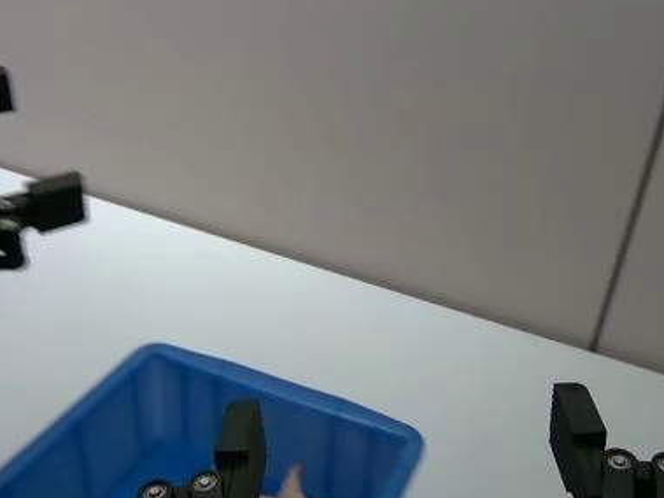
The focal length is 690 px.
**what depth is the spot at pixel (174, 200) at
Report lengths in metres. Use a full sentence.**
The distance from the camera to the spot at pixel (174, 200) is 0.716 metres.

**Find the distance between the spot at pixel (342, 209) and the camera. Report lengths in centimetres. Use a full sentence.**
In camera coordinates, the spot at pixel (342, 209) has a depth of 62.9 centimetres.

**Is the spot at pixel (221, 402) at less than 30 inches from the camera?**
yep

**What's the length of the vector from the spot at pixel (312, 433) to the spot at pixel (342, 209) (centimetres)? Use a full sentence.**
Going straight from the spot at pixel (312, 433) to the spot at pixel (342, 209) covers 27.1 centimetres.

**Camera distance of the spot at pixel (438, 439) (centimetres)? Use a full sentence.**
Along the camera's viewing axis, the spot at pixel (438, 439) is 47.0 centimetres out.

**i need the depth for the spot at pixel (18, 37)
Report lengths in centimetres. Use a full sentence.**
The camera sees the spot at pixel (18, 37) at a depth of 72.0 centimetres.

